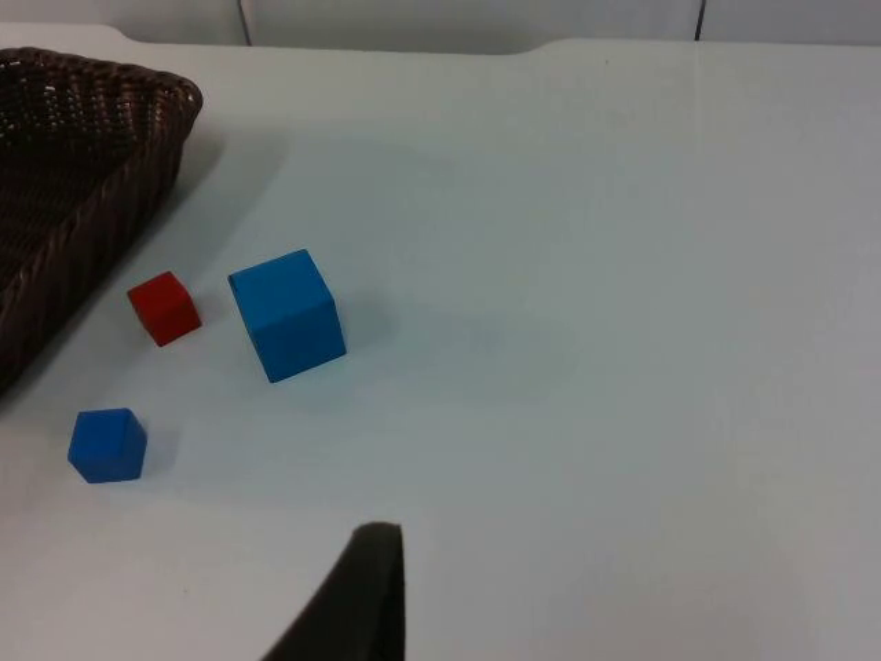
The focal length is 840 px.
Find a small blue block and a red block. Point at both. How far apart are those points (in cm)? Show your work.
Small blue block: at (108, 442), depth ≈ 44.2 cm
Red block: at (163, 305), depth ≈ 50.6 cm
Offset across the image ≈ 7.6 cm
Depth offset = 50.6 − 44.2 = 6.4 cm
Distance = √(offset across the image² + depth offset²) = √(7.6² + 6.4²) = 9.9 cm
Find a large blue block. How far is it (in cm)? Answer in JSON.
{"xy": [284, 313], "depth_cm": 46.6}
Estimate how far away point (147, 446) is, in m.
0.471
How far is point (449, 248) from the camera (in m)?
0.565
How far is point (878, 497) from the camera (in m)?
0.426
